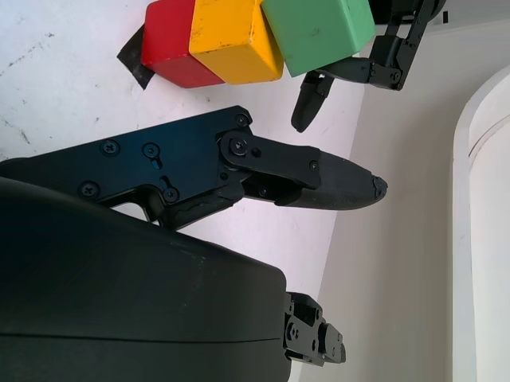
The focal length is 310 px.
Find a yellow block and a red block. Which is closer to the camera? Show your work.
Yellow block: pixel (233, 40), depth ≈ 18.6 cm
Red block: pixel (169, 17), depth ≈ 21.4 cm
Depths: 18.6 < 21.4
Closer: yellow block
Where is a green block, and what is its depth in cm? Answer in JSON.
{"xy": [317, 32], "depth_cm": 18.8}
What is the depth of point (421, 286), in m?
0.763
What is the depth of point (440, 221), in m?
0.838
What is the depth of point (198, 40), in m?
0.199
